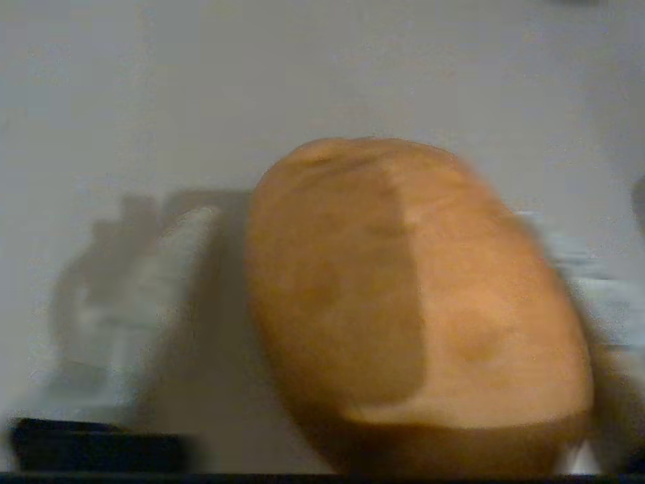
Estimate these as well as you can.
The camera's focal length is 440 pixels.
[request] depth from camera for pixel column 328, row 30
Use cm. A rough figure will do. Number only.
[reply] 20
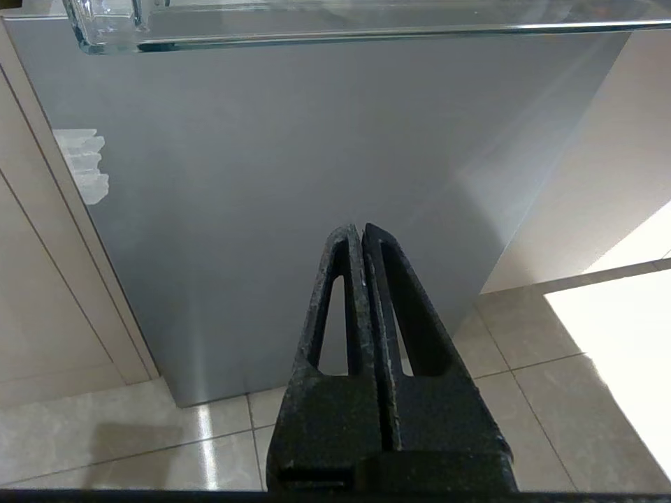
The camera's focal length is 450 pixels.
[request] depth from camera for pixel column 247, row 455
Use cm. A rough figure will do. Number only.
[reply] 89
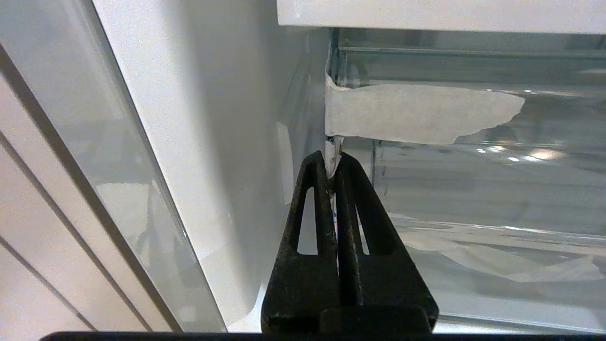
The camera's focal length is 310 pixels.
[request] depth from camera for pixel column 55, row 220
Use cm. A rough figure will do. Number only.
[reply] 13
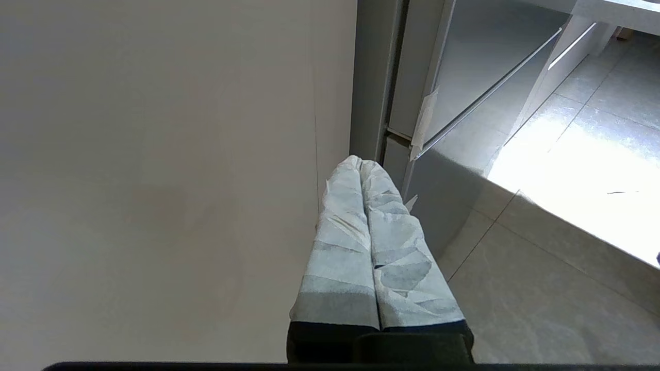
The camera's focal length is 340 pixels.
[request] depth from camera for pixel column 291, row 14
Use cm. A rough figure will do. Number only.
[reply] 23
